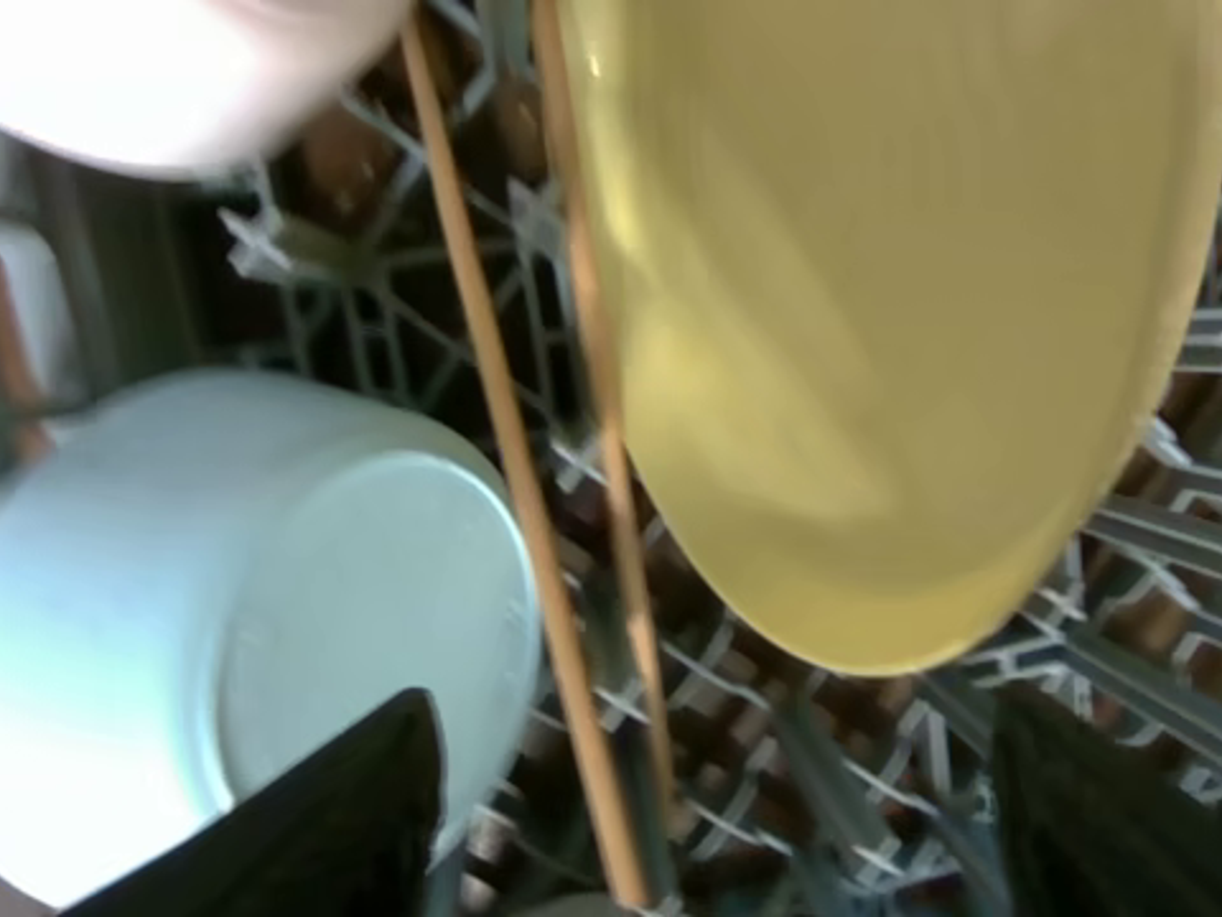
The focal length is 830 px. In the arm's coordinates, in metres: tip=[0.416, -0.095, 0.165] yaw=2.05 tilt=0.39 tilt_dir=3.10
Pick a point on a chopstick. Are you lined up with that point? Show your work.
Chopstick: at (609, 811)
Going straight down, the gripper lands at: (594, 519)
Offset right in the picture ≈ -0.003 m
Offset up in the picture ≈ -0.051 m
Picture right, in the arm's axes = (cos(yaw), sin(yaw)) = (cos(2.05), sin(2.05)) = (-0.461, 0.887)
Picture up, in the arm's axes = (-sin(yaw), cos(yaw)) = (-0.887, -0.461)
Move = offset right × picture right + offset up × picture up = -0.003 × (-0.461, 0.887) + (-0.051) × (-0.887, -0.461) = (0.047, 0.021) m
Target = tip + move = (0.416, -0.095) + (0.047, 0.021) = (0.463, -0.074) m
Length of the move = √(0.047² + 0.021²) = 0.051 m
Lined up (within 0.02 m)? 0.051 ≥ 0.02, so no
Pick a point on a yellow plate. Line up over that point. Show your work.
Yellow plate: at (902, 179)
Going straight down, the gripper lands at: (594, 519)
Offset right in the picture ≈ 0.041 m
Offset up in the picture ≈ 0.076 m
Picture right, in the arm's axes = (cos(yaw), sin(yaw)) = (cos(2.05), sin(2.05)) = (-0.461, 0.887)
Picture up, in the arm's axes = (-sin(yaw), cos(yaw)) = (-0.887, -0.461)
Move = offset right × picture right + offset up × picture up = 0.041 × (-0.461, 0.887) + 0.076 × (-0.887, -0.461) = (-0.086, 0.001) m
Target = tip + move = (0.416, -0.095) + (-0.086, 0.001) = (0.330, -0.094) m
Length of the move = √((-0.086)² + 0.001²) = 0.086 m
Lined up already (within 0.02 m)? 0.086 ≥ 0.02, so no
